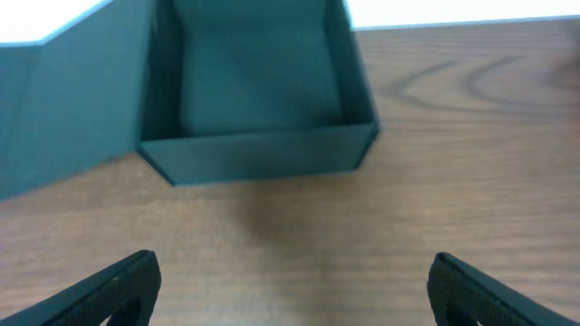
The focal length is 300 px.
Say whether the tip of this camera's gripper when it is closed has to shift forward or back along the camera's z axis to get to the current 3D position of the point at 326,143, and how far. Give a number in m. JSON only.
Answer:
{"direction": "forward", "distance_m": 0.142}

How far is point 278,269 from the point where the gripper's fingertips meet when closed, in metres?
0.171

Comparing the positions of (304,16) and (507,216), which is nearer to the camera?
(507,216)

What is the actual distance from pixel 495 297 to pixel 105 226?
0.965 feet

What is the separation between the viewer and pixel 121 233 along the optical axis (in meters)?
0.263

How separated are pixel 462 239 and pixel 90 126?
378 millimetres

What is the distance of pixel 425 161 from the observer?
304 millimetres

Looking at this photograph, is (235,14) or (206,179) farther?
(235,14)

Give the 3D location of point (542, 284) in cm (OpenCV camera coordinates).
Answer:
(22.2, 10.8, 25.8)

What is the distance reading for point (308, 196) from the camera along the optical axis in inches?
11.18

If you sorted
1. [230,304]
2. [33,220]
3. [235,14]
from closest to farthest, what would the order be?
[230,304], [33,220], [235,14]

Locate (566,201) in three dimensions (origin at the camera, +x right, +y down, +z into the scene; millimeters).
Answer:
(276, 39, 292)

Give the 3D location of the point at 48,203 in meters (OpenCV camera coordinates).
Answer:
(-0.227, 0.038, 0.271)

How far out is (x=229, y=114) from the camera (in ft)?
1.044

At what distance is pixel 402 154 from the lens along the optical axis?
1.006 feet

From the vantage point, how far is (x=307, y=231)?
0.270 meters

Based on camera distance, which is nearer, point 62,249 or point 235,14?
point 62,249

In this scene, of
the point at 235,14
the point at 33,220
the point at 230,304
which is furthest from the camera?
the point at 235,14

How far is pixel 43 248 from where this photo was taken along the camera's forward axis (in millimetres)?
255

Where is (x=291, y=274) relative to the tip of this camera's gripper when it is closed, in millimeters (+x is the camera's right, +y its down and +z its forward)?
(0, 63, 159)

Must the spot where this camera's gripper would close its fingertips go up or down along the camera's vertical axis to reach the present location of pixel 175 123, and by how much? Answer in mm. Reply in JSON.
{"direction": "up", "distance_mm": 73}

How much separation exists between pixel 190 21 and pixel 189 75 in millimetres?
67

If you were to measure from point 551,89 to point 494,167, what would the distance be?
146 millimetres

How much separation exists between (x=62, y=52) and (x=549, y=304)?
550 mm

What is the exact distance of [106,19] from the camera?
315mm

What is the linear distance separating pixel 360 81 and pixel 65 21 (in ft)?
1.115

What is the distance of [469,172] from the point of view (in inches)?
11.84
